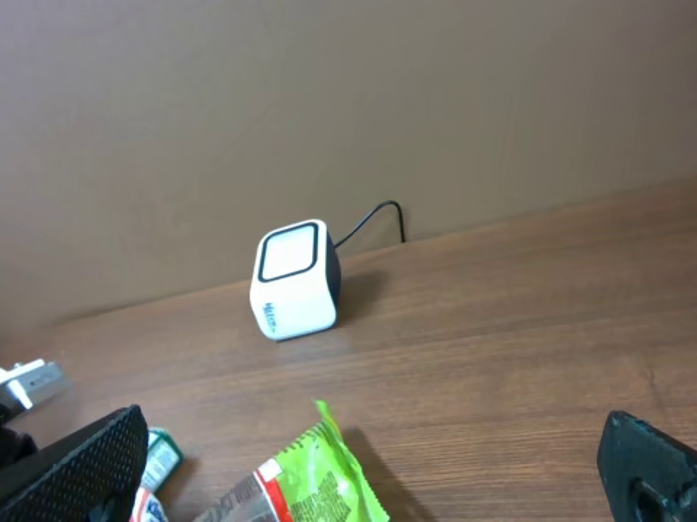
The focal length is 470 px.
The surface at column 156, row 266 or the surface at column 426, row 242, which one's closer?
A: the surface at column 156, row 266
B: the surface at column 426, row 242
B
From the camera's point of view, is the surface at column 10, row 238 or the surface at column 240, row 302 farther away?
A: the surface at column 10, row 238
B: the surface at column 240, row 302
A
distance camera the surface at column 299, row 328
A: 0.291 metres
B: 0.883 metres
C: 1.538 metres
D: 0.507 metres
D
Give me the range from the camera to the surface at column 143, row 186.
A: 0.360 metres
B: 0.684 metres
B
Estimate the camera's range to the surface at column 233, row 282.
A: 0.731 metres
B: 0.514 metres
A
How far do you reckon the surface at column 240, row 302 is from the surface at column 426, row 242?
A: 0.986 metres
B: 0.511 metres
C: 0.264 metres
C
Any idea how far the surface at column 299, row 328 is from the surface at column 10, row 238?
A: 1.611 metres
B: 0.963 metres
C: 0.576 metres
C
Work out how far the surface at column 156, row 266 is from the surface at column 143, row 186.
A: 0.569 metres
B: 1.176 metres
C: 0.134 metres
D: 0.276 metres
C
